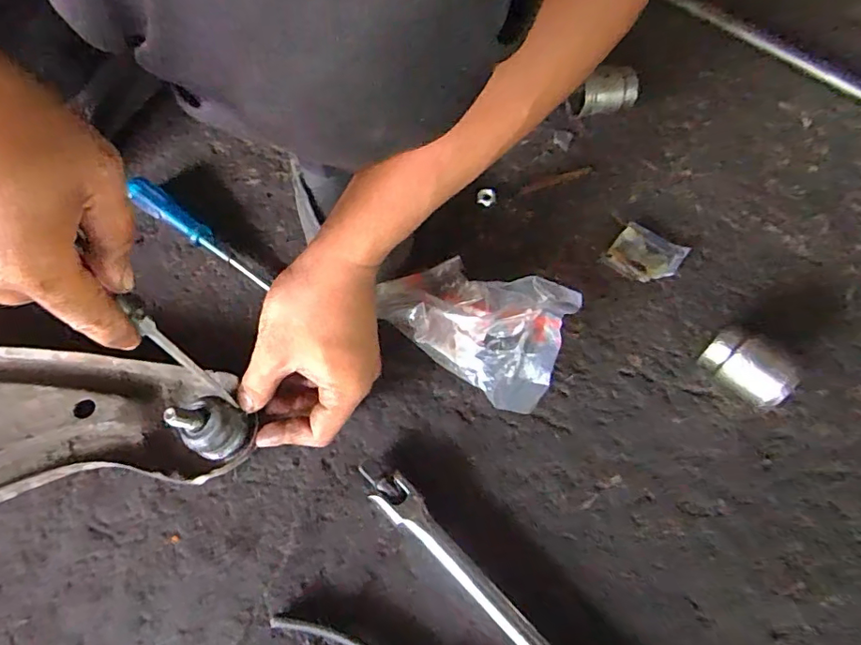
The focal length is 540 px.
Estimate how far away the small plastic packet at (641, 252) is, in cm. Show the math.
Opposite edges: (612, 242), (677, 272)
Actual size: about 6.5 cm
Size in the image = sqrt((677 - 612)^2 + (272 - 242)^2) = 72 px
Depth = focal length * actual size / size in the image = 540 * 6.5 / 72 = 48.8 cm
